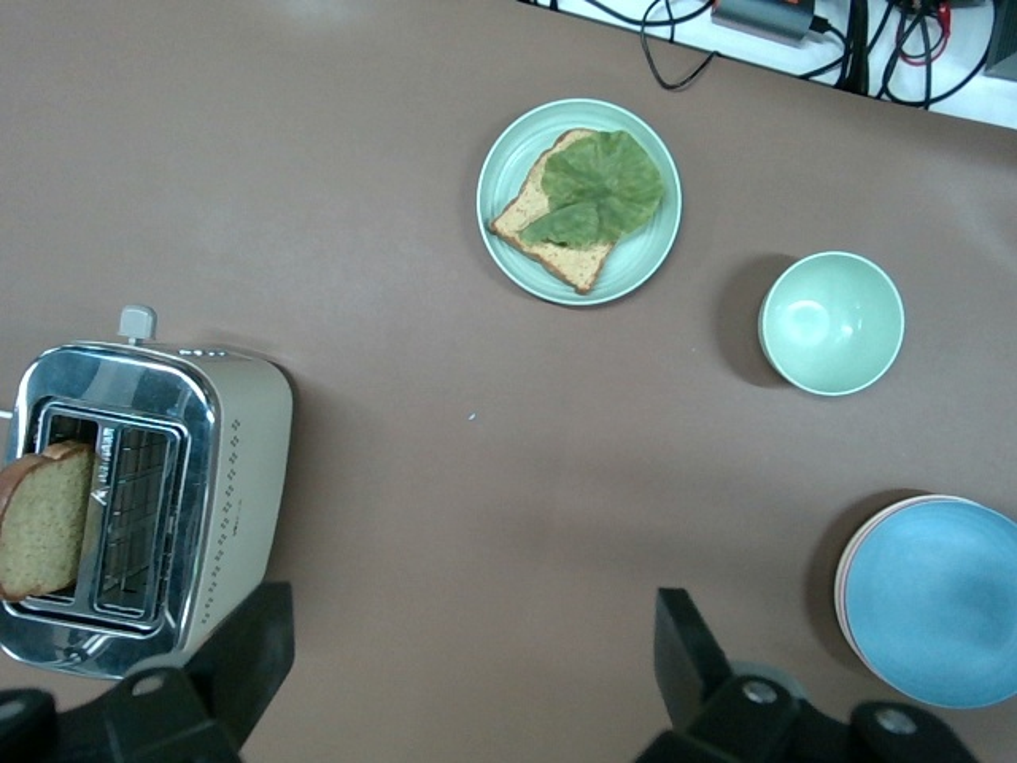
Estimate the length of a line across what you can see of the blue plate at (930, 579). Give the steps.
Real size ≈ 20.3 cm
Opposite edges: (930, 499), (930, 703)
Apparent size = 703 - 499 = 204 px
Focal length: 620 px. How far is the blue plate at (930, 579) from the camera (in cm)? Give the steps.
Depth = focal length × real size / apparent size = 620 × 20.3 / 204 = 61.7 cm
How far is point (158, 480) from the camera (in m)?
0.494
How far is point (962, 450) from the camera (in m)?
0.634
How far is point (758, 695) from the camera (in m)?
0.103
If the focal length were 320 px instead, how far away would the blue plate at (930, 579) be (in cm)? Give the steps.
Depth = focal length × real size / apparent size = 320 × 20.3 / 204 = 31.8 cm
